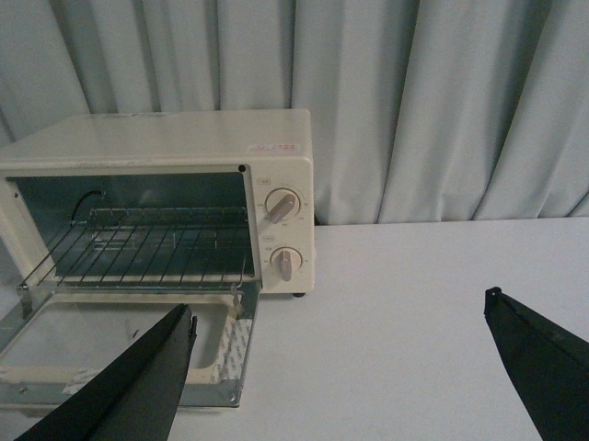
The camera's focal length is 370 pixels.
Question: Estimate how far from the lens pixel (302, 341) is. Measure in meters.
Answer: 0.427 meters.

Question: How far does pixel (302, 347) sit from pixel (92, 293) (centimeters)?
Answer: 26.7 centimeters.

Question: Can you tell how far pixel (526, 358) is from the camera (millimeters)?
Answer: 85 millimeters.

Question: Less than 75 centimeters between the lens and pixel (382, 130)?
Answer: Yes.

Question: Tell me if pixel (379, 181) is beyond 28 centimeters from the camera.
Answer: Yes.

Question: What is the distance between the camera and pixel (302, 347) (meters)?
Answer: 0.419 meters.

